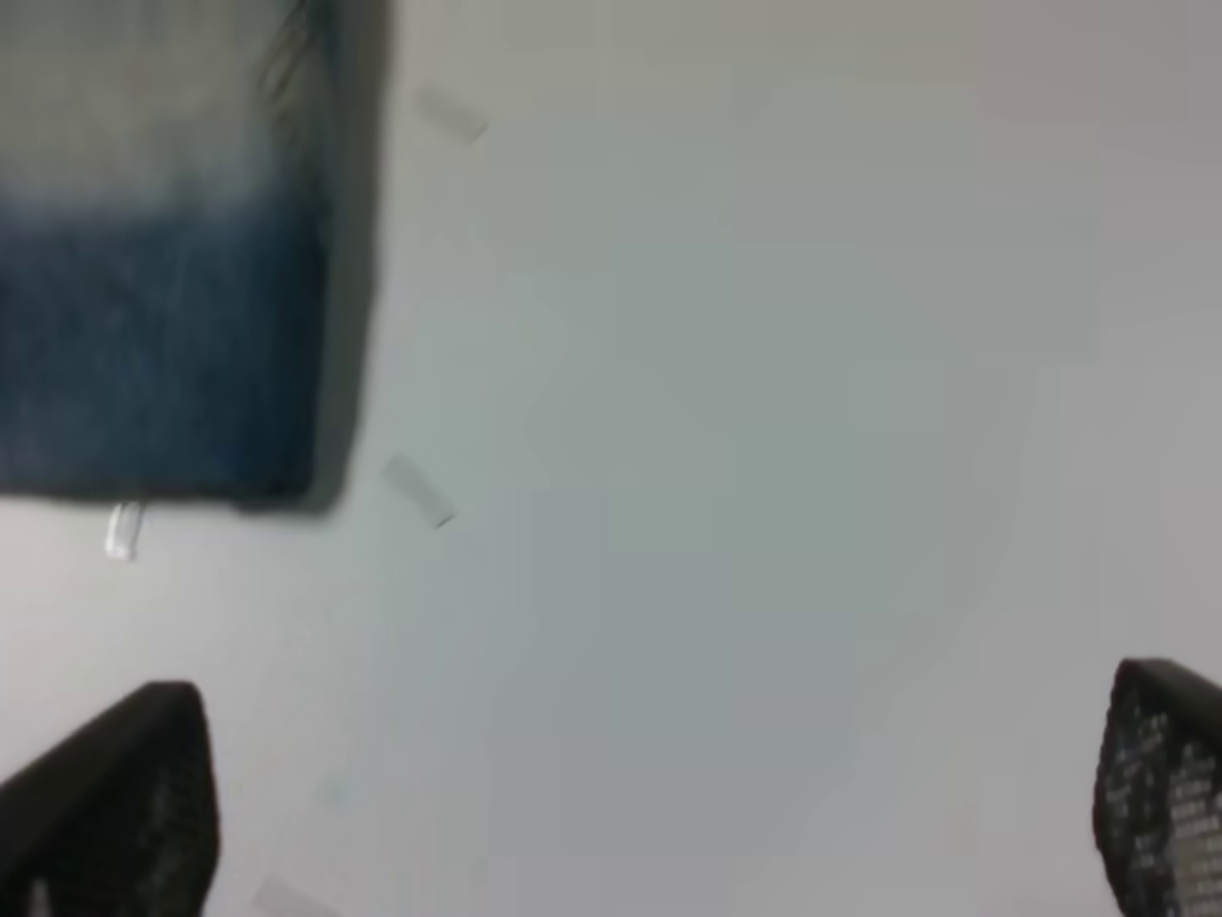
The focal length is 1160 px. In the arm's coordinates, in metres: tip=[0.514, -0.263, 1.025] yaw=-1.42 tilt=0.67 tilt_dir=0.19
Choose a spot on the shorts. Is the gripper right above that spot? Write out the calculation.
Shorts: pixel (155, 251)
Going straight down, the gripper lands at: (618, 777)
Error right in the image ≈ -0.148 m
Error up in the image ≈ 0.164 m
Image right, in the arm's axes = (cos(yaw), sin(yaw)) = (cos(-1.42), sin(-1.42)) = (0.150, -0.989)
Image up, in the arm's axes = (-sin(yaw), cos(yaw)) = (0.989, 0.150)
Move = error right * image right + error up * image up = -0.148 * (0.150, -0.989) + 0.164 * (0.989, 0.150) = (0.140, 0.171) m
Target = tip + move = (0.514, -0.263) + (0.140, 0.171) = (0.654, -0.092) m
Length of the move = sqrt(0.140^2 + 0.171^2) = 0.221 m
Lined up (within 0.02 m)? 0.221 >= 0.02, so no
